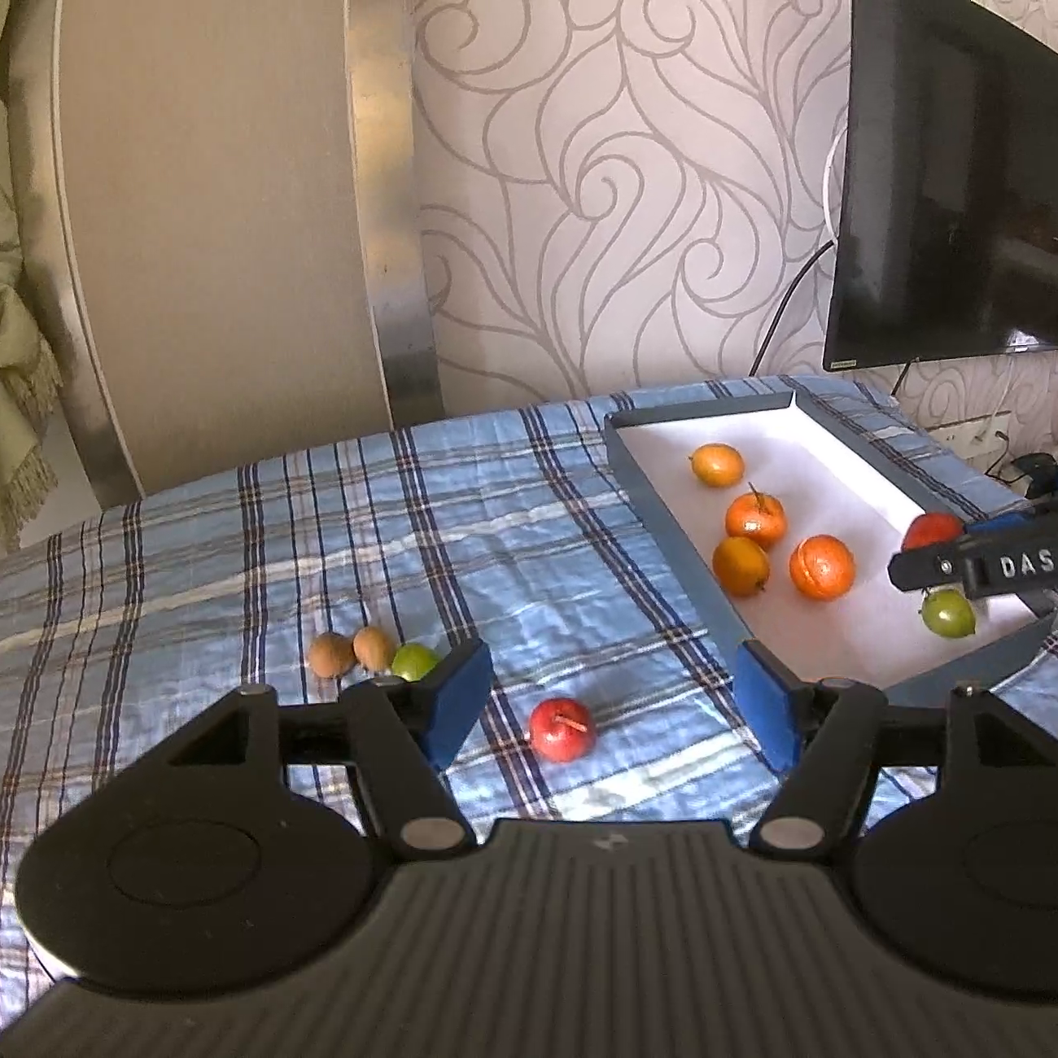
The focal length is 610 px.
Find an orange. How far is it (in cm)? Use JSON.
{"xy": [820, 567], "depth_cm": 31.9}
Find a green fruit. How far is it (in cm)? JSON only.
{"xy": [947, 615], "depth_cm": 29.4}
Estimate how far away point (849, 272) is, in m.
0.630
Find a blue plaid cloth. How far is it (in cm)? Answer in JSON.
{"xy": [500, 531], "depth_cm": 40.5}
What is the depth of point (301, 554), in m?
0.374
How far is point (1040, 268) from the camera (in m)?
0.763
